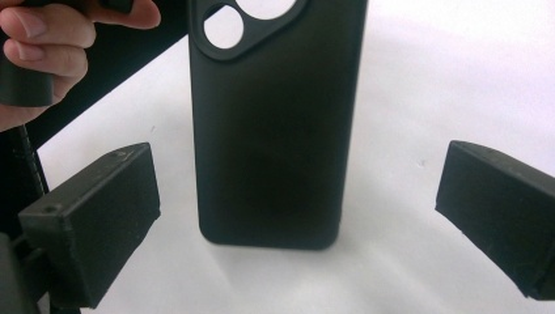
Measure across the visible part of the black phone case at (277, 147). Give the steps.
Physical size ≈ 12.5 cm
Opposite edges: (277, 17), (277, 246)
Size in pixels = 246 - 17 = 229 px
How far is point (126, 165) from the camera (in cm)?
7.5
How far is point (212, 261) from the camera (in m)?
0.201
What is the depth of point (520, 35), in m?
0.226
